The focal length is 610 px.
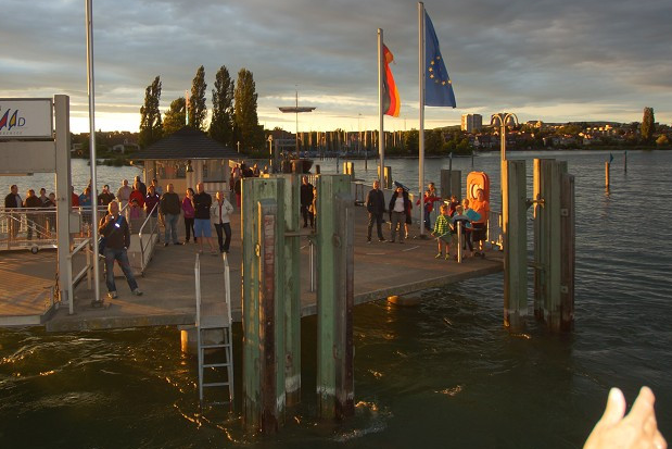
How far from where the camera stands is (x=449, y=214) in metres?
17.5

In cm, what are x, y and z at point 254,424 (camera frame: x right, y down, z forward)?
(-131, 310, 986)

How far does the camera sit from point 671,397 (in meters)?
13.4

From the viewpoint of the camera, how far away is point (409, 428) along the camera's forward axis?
36.7ft

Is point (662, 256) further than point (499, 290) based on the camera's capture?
Yes

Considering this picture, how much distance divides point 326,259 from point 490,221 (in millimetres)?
9851

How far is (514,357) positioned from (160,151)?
19.6 metres

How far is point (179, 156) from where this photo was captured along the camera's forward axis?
27.2 m

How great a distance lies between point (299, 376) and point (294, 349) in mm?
558

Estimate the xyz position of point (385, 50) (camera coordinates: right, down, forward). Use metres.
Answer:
(1.73, -6.13, 21.38)

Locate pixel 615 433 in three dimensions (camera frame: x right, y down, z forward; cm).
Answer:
(114, 85, 279)

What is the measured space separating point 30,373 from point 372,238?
10.4 meters

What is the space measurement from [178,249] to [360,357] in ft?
19.7

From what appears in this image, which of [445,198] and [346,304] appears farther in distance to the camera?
[445,198]

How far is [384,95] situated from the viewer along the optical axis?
2173 cm

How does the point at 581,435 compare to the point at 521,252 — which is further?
the point at 521,252

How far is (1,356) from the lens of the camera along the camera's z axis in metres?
13.9

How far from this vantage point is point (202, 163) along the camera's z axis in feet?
95.5

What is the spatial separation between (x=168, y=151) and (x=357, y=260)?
51.5 feet

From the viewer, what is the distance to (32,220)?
18.0 m

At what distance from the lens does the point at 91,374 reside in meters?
13.1

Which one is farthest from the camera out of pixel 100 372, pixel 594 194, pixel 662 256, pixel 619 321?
pixel 594 194

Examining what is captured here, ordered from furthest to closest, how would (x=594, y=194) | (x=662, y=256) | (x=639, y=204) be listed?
(x=594, y=194) > (x=639, y=204) > (x=662, y=256)
